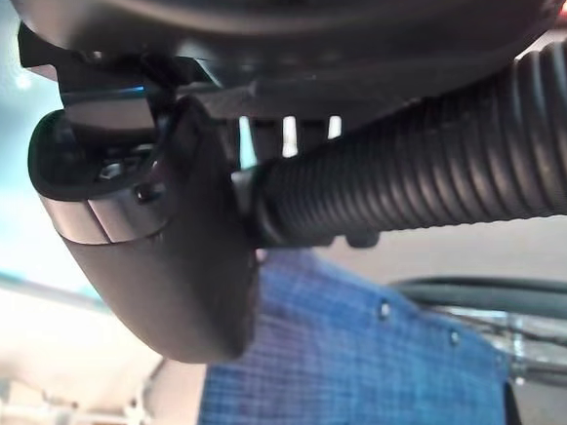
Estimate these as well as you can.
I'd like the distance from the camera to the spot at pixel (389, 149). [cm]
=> 6.4
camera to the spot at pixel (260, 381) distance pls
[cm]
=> 15.3
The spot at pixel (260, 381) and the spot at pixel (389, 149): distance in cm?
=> 14.0
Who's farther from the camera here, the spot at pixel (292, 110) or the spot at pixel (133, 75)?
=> spot at pixel (292, 110)
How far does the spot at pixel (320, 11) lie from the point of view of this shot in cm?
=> 4.3
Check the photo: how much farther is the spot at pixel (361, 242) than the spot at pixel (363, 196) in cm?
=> 6.7
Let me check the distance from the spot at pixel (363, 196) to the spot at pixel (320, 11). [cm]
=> 3.8
